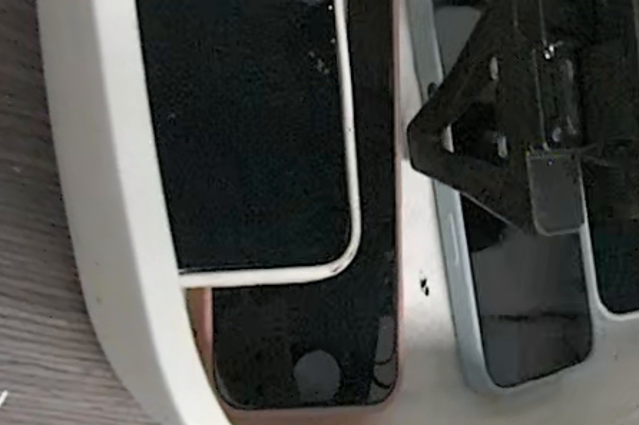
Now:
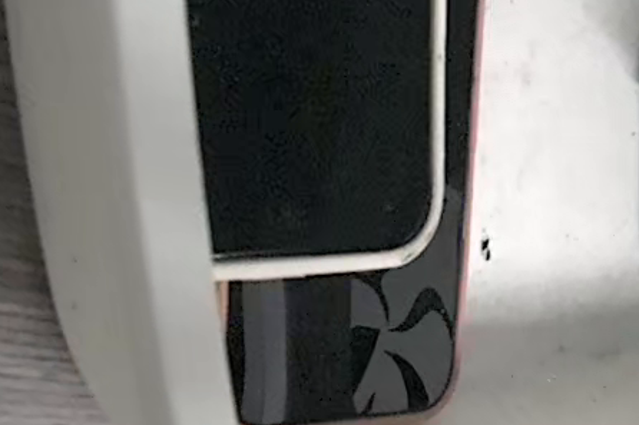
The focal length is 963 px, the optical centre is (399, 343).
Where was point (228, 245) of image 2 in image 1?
[202, 260]
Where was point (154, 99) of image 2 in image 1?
[130, 137]
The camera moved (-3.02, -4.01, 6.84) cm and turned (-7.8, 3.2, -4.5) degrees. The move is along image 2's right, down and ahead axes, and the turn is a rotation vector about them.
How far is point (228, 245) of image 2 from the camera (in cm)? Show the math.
Match in image 1: (202, 260)
Lens distortion: small
Corrected for the turn = (202, 260) rotated by (7.8, -3.2, 4.5) degrees = (153, 106)
Shift in y = 106 − 245 = -139 px
Pixels from centre = 106 − 343 = -237 px
Depth = (focal length × move down − pixels from centre × move ahead) ÷ shift = (963 × (-4.01) − (-237) × 6.84) ÷ (-139) = (-3861.63 − (-1621.08)) ÷ (-139) = -2240.55 ÷ (-139) = 16.1 cm
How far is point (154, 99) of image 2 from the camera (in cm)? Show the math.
Match in image 1: (130, 137)
Lens distortion: small, but non-square pixels can throw off triangulation
Depth ≈ 10.3 cm
